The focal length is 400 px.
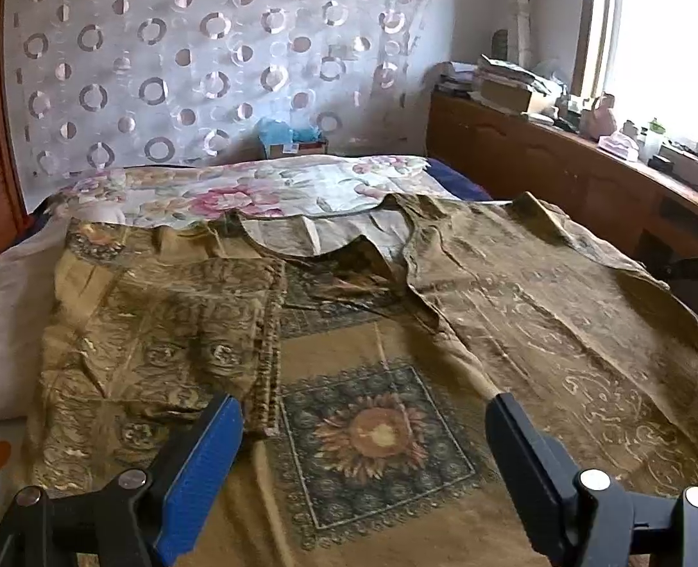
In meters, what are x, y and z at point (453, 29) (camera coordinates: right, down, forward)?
(0.603, -1.513, 1.952)

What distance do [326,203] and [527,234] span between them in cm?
76.3

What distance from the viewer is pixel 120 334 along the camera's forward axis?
225mm

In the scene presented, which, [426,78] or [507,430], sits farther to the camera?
[426,78]

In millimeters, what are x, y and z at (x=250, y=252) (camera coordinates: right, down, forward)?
(-87, -28, 343)

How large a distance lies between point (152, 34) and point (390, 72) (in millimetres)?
1274

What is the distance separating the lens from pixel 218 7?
149.5cm

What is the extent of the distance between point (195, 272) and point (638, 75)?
6.946ft

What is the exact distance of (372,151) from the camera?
2.201 m

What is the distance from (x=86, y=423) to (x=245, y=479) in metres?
0.090

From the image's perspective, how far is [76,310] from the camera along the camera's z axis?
21.1 cm

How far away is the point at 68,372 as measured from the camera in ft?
0.582

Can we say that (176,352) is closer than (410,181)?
Yes

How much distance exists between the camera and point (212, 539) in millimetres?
137

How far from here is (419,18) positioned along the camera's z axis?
1.847 metres

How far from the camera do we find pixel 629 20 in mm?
1272

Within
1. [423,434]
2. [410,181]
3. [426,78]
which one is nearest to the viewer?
[423,434]
